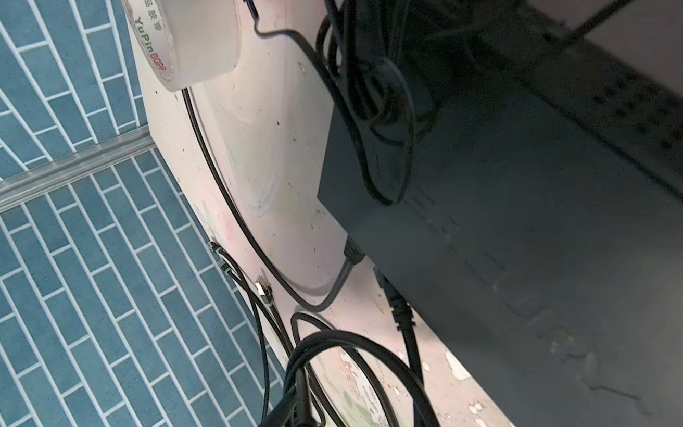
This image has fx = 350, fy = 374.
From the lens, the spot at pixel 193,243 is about 67.0 cm away.
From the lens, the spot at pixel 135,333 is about 57.7 cm away.
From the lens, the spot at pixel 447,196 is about 12.1 cm away.
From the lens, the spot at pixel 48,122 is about 52.4 cm away.
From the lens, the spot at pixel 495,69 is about 9.4 cm away.
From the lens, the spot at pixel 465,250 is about 12.4 cm away.
